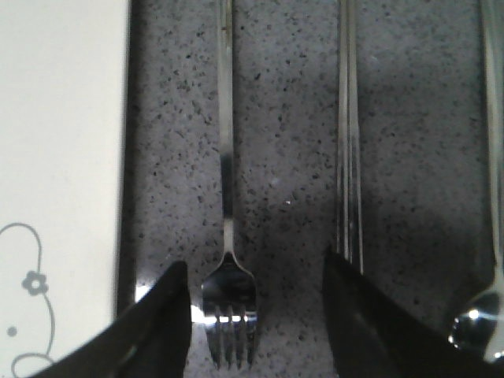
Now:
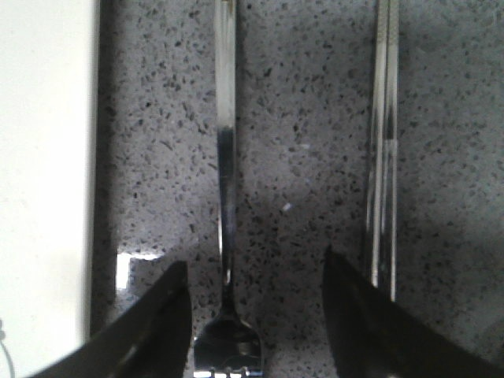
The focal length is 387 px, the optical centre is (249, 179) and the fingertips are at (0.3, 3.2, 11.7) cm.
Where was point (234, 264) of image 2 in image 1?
[233, 227]
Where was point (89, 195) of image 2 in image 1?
[119, 178]
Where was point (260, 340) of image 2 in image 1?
[255, 286]
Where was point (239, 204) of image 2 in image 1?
[237, 179]
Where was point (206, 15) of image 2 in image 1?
[210, 34]
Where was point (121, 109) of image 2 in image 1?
[144, 106]
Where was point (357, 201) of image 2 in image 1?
[330, 175]
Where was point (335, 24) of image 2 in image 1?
[308, 39]
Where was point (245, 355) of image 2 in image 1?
[244, 299]
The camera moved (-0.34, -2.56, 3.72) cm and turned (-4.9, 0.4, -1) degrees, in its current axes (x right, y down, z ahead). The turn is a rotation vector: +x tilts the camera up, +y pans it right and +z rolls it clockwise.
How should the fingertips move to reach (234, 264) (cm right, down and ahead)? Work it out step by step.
Match in image 1: (233, 227)
Lens distortion: small
Corrected for the turn = (233, 227) rotated by (4.9, -0.4, 1) degrees = (230, 193)
Parallax in y = 193 − 264 = -71 px
Pixels from centre = 193 − 179 = 14 px
Depth = (focal length × move down − pixels from centre × move ahead) ÷ parallax = (387 × (-2.56) − 14 × 3.72) ÷ (-71) = (-990.72 − 52.08) ÷ (-71) = -1042.8 ÷ (-71) = 14.7 cm
Right of the camera = (x − centre x) × depth ÷ focal length = (234 − 249) × 14.7 ÷ 387 = -0.6 cm
Down from the camera = (y − centre y) × depth ÷ focal length = (264 − 179) × 14.7 ÷ 387 = 3.2 cm
From the fingertips = (right, down, depth) − fingertips = (-0.6, 3.2, 14.7) − (0.3, 3.2, 11.7) = (-0.9, 0.0, 3.0) cm
Is that point where the fingertips would close? no
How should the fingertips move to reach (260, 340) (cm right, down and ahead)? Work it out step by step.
Match in image 1: (255, 286)
Lens distortion: small
Corrected for the turn = (255, 286) rotated by (4.9, -0.4, 1) degrees = (251, 251)
Parallax in y = 251 − 340 = -89 px
Pixels from centre = 251 − 179 = 72 px
Depth = (focal length × move down − pixels from centre × move ahead) ÷ parallax = (387 × (-2.56) − 72 × 3.72) ÷ (-89) = (-990.72 − 267.84) ÷ (-89) = -1258.56 ÷ (-89) = 14.1 cm
Right of the camera = (x − centre x) × depth ÷ focal length = (260 − 249) × 14.1 ÷ 387 = 0.4 cm
Down from the camera = (y − centre y) × depth ÷ focal length = (340 − 179) × 14.1 ÷ 387 = 5.9 cm
From the fingertips = (right, down, depth) − fingertips = (0.4, 5.9, 14.1) − (0.3, 3.2, 11.7) = (0.1, 2.7, 2.4) cm
Is that point where the fingertips would close? no
